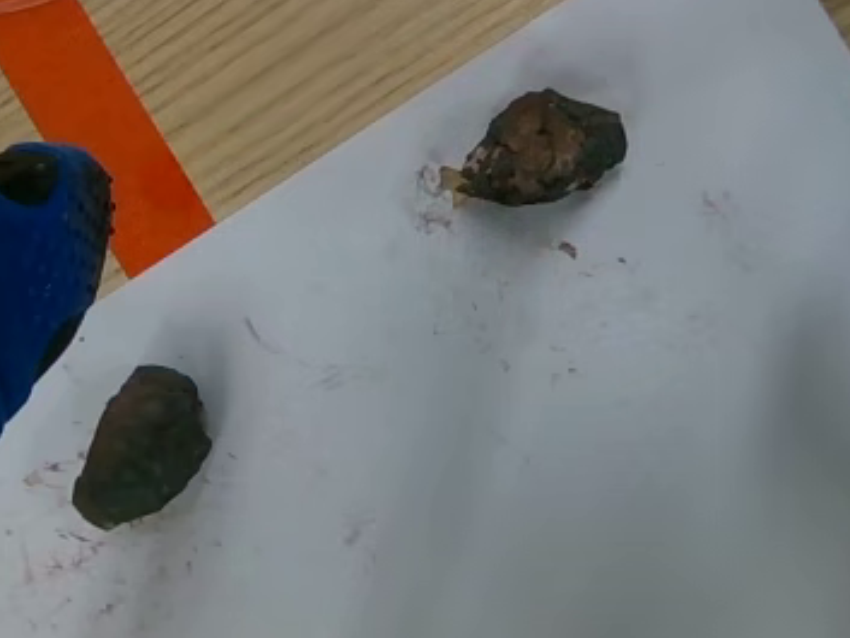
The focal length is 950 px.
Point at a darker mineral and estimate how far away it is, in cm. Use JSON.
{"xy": [148, 451], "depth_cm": 16.2}
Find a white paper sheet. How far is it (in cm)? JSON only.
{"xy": [629, 487], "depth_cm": 17.2}
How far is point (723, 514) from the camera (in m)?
0.171
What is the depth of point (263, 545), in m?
0.178
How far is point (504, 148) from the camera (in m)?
0.157
